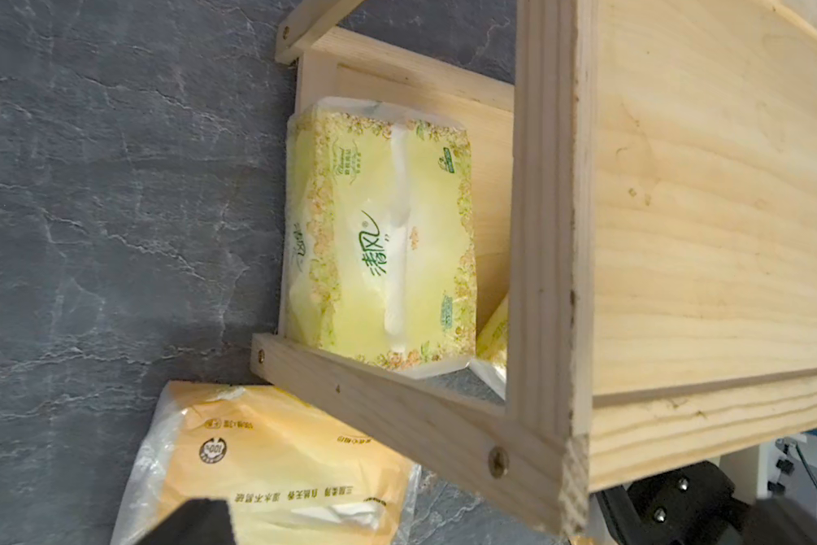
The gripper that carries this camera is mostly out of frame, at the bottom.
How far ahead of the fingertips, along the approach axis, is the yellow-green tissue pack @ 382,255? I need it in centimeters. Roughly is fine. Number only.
17
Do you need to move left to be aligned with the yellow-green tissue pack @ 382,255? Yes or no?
Yes
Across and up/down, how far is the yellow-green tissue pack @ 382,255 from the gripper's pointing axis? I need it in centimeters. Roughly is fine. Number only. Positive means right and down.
-5, 5
